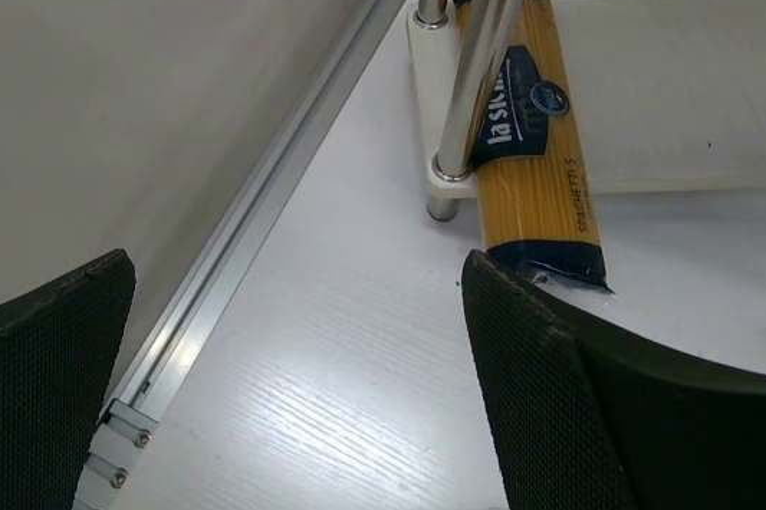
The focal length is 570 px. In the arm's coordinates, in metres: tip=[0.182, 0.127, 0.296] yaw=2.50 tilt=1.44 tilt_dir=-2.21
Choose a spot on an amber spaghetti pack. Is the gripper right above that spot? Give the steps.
Amber spaghetti pack: pixel (532, 154)
Going straight down, the gripper lands at: (330, 436)
Gap right in the picture ≈ 0.144 m
Gap up in the picture ≈ 0.167 m
Picture right, in the arm's axes = (cos(yaw), sin(yaw)) = (cos(2.50), sin(2.50)) = (-0.801, 0.598)
Picture up, in the arm's axes = (-sin(yaw), cos(yaw)) = (-0.598, -0.801)
Move = gap right · picture right + gap up · picture up = 0.144 · (-0.801, 0.598) + 0.167 · (-0.598, -0.801) = (-0.215, -0.048) m
New position = tip + move = (0.182, 0.127) + (-0.215, -0.048) = (-0.033, 0.079) m
Length of the move = √((-0.215)² + (-0.048)²) = 0.220 m
Lined up (within 0.02 m)? 0.220 ≥ 0.02, so no
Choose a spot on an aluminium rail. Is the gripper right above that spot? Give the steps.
Aluminium rail: pixel (288, 147)
Going straight down, the gripper lands at: (330, 436)
Gap right in the picture ≈ -0.039 m
Gap up in the picture ≈ 0.254 m
Picture right, in the arm's axes = (cos(yaw), sin(yaw)) = (cos(2.50), sin(2.50)) = (-0.801, 0.598)
Picture up, in the arm's axes = (-sin(yaw), cos(yaw)) = (-0.598, -0.801)
Move = gap right · picture right + gap up · picture up = -0.039 · (-0.801, 0.598) + 0.254 · (-0.598, -0.801) = (-0.121, -0.227) m
New position = tip + move = (0.182, 0.127) + (-0.121, -0.227) = (0.061, -0.100) m
Length of the move = √((-0.121)² + (-0.227)²) = 0.257 m
Lined up (within 0.02 m)? 0.257 ≥ 0.02, so no
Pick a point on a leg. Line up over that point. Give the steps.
Leg: pixel (496, 17)
Going straight down, the gripper lands at: (330, 436)
Gap right in the picture ≈ 0.092 m
Gap up in the picture ≈ 0.164 m
Picture right, in the arm's axes = (cos(yaw), sin(yaw)) = (cos(2.50), sin(2.50)) = (-0.801, 0.598)
Picture up, in the arm's axes = (-sin(yaw), cos(yaw)) = (-0.598, -0.801)
Move = gap right · picture right + gap up · picture up = 0.092 · (-0.801, 0.598) + 0.164 · (-0.598, -0.801) = (-0.172, -0.076) m
New position = tip + move = (0.182, 0.127) + (-0.172, -0.076) = (0.010, 0.051) m
Length of the move = √((-0.172)² + (-0.076)²) = 0.188 m
Lined up before the move (within 0.02 m)? 0.188 ≥ 0.02, so no
